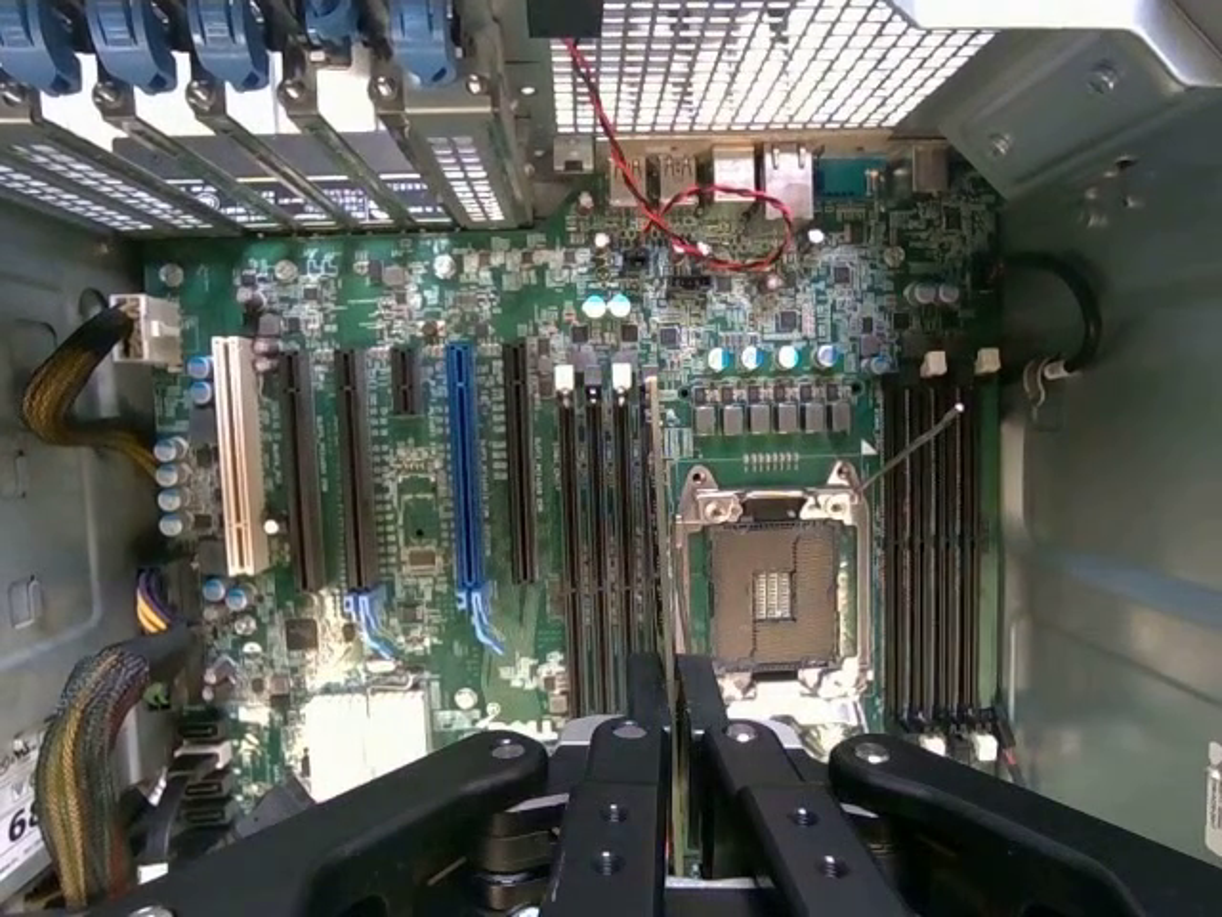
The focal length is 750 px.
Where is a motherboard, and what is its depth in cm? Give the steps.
Location: (478, 467)
Edge pixels: (162, 519), (995, 445)
Span in the image = √((995 - 162)² + (519 - 445)²) = 836 px
Real span ≈ 31.8 cm
Distance from the camera = focal length · real span / span in the image = 750 · 31.8 / 836 = 28.5 cm
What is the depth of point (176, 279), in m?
0.277
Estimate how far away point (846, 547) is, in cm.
29.4
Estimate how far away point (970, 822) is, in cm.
8.7
